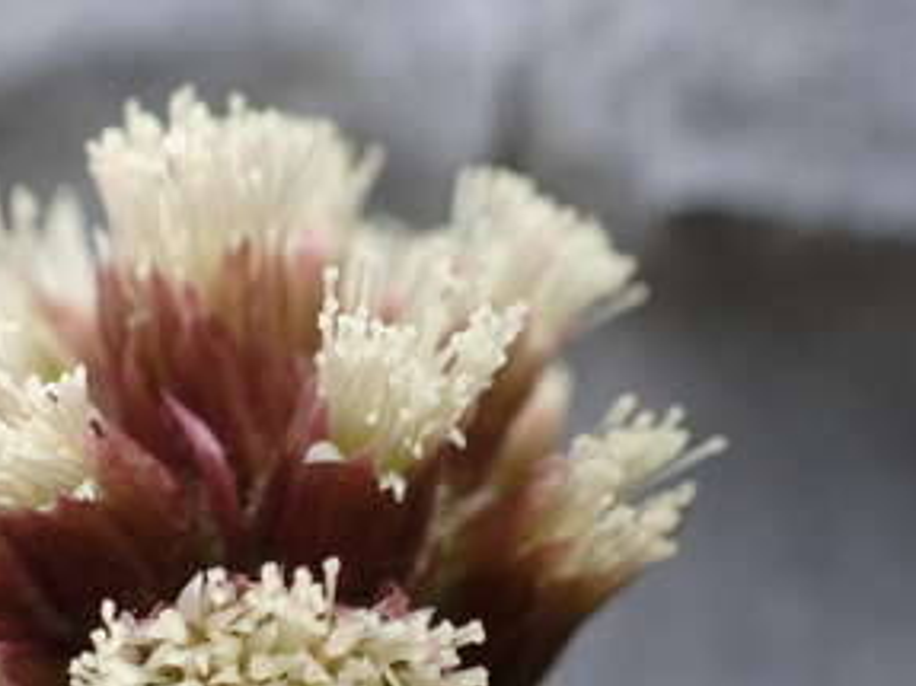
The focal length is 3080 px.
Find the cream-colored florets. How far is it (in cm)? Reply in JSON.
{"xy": [279, 674], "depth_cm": 7.5}
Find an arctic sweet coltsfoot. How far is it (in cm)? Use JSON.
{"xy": [202, 502], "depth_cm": 8.2}
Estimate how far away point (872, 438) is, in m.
0.105
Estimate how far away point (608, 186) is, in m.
0.106
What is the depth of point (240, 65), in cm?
11.4
